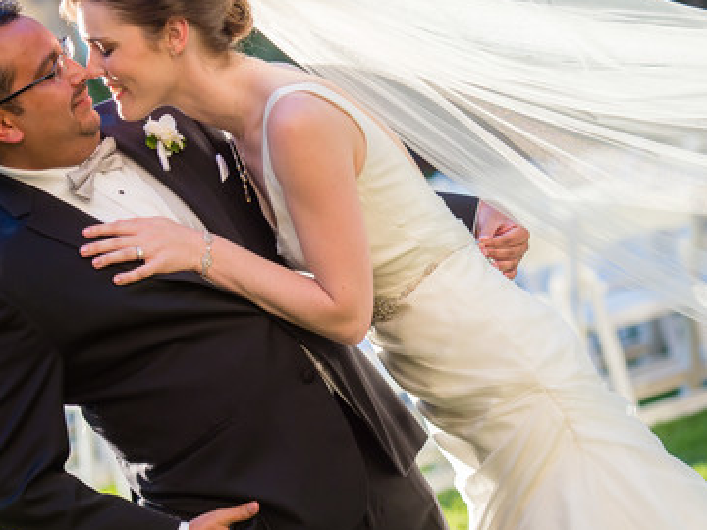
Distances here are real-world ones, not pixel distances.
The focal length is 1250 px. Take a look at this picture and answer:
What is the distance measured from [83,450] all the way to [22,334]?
549 cm

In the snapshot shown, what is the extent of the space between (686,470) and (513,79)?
113 centimetres

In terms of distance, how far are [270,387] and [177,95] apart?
729 mm

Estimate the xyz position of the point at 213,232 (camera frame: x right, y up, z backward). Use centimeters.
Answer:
(-34, 8, -306)

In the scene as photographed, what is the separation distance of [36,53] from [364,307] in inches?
38.3

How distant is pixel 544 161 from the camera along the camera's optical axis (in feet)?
11.0

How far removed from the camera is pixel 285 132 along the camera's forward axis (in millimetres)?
2796

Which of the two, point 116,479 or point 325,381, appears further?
point 116,479

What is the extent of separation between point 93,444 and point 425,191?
589 centimetres

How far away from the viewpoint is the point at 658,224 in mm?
3444

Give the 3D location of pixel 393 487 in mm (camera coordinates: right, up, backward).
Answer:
(103, -569, -3189)

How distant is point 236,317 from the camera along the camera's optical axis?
2.92 m

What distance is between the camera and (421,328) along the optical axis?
10.1 ft

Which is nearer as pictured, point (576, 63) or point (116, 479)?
point (576, 63)

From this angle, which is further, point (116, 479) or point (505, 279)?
point (116, 479)

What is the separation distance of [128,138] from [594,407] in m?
1.34

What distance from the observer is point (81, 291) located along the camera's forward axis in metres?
2.80

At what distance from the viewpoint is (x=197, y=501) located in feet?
9.67

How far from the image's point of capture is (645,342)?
9.64 meters

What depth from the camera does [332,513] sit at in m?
2.93

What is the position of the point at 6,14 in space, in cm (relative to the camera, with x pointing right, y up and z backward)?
(-81, 59, -299)

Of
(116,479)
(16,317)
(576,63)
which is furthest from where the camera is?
(116,479)

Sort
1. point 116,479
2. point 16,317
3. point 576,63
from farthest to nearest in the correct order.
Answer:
point 116,479
point 576,63
point 16,317
